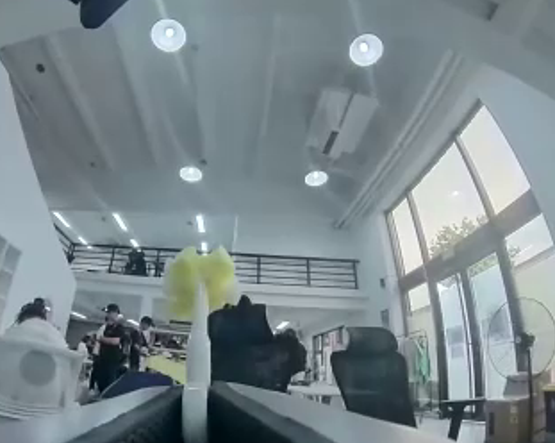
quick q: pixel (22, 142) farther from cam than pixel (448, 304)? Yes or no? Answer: no
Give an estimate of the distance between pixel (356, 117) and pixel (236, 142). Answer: 2.22 metres
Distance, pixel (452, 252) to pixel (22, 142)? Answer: 6.47 metres
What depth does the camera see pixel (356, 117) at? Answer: 4.78 metres
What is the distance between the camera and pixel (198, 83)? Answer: 4.16 metres
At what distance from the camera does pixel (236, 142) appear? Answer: 5.18 metres
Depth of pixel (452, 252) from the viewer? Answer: 4.28 metres
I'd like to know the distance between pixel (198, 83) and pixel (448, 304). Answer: 5.44 metres
